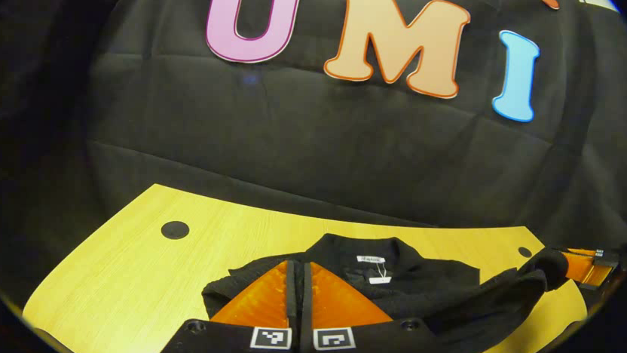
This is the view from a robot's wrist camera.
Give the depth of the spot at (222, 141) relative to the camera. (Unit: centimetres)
about 58.2 cm
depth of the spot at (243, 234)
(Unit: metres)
about 0.398 m
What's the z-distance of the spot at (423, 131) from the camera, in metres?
about 0.529 m
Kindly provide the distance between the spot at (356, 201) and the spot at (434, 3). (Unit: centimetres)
about 62.1 cm
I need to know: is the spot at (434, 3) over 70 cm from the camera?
no
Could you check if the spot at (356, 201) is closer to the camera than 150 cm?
yes
